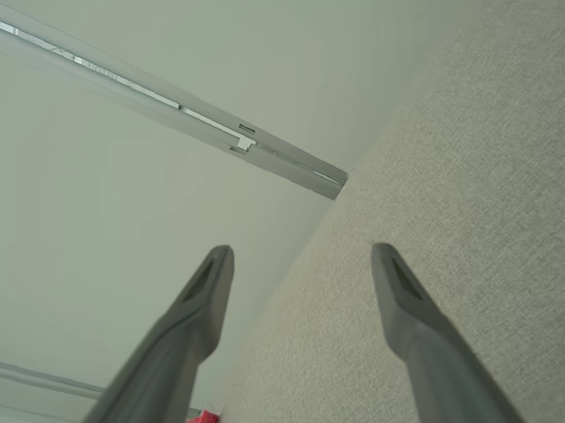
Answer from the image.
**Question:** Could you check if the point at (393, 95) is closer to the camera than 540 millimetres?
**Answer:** Nope

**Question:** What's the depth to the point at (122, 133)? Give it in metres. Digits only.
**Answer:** 0.722

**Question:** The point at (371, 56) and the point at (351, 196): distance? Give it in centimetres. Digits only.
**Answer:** 37.8

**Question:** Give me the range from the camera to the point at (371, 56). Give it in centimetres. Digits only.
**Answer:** 66.1

